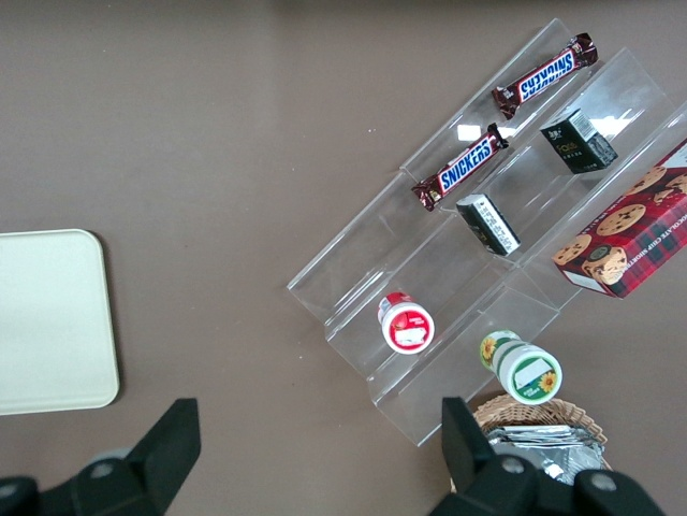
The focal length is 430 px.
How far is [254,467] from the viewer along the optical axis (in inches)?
24.90

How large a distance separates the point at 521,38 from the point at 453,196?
0.755ft

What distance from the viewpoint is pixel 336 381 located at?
0.620 metres

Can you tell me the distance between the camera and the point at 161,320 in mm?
602

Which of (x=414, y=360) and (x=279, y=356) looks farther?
(x=279, y=356)

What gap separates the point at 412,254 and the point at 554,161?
0.231m

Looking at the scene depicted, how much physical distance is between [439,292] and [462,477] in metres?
0.499

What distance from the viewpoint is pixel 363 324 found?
58.9 cm

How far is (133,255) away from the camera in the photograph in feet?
1.933

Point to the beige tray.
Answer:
(48,320)

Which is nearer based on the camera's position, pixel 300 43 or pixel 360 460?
pixel 300 43

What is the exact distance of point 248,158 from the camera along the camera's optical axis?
1.903ft

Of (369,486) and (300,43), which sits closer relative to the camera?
(300,43)

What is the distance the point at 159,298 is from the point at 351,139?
0.347 metres

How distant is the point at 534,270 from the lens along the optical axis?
1.723ft

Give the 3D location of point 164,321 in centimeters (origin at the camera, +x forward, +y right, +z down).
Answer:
(60.2, -26.1, 9.5)

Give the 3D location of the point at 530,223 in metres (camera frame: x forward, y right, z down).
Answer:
(0.593, 0.251, -0.044)

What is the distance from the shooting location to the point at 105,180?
1.890ft
